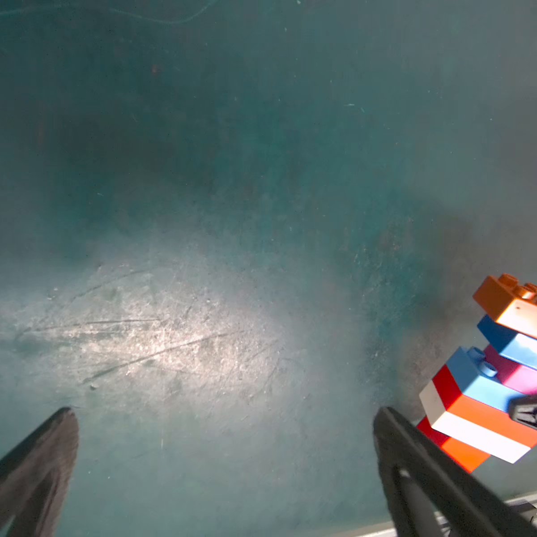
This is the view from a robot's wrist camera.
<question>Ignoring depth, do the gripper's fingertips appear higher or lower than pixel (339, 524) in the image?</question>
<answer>higher</answer>
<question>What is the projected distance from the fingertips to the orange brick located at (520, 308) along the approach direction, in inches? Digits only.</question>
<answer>3.2</answer>
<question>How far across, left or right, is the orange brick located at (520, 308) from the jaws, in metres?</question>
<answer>right: 0.170</answer>
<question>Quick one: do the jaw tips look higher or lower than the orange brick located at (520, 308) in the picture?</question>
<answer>lower</answer>
